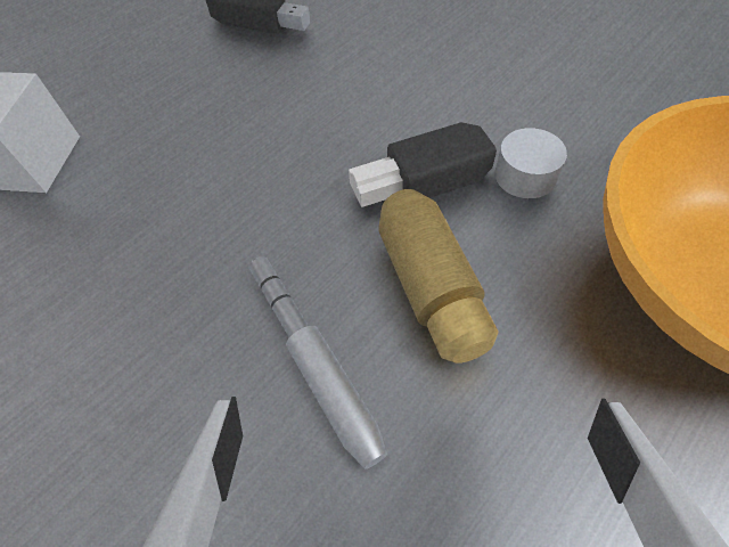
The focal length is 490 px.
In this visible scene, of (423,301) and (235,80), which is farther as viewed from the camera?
(235,80)

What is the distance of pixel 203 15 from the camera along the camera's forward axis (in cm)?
23.5

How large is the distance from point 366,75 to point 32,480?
17.8 centimetres

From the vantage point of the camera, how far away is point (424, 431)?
128 mm

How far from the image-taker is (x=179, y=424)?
0.132 m

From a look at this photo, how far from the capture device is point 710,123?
149 millimetres

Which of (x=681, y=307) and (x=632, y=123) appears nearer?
(x=681, y=307)

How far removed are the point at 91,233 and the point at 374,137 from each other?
0.105 m

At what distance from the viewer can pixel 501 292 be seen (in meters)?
0.149

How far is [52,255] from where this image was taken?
164mm

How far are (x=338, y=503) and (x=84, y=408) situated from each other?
2.93 inches

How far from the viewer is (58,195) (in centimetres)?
17.8

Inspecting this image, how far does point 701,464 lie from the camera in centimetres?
12.1

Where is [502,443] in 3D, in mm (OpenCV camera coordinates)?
(35, 43, 126)

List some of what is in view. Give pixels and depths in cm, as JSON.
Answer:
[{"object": "plug", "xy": [436, 276], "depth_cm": 13.0}, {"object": "cap", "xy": [530, 163], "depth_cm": 15.9}, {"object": "block", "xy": [31, 135], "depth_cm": 16.9}]

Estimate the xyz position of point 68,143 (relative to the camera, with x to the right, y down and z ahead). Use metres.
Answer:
(-0.112, -0.049, 0.188)

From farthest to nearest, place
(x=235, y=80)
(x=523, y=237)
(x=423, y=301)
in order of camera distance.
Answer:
(x=235, y=80) > (x=523, y=237) > (x=423, y=301)

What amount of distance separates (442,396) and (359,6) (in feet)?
0.621
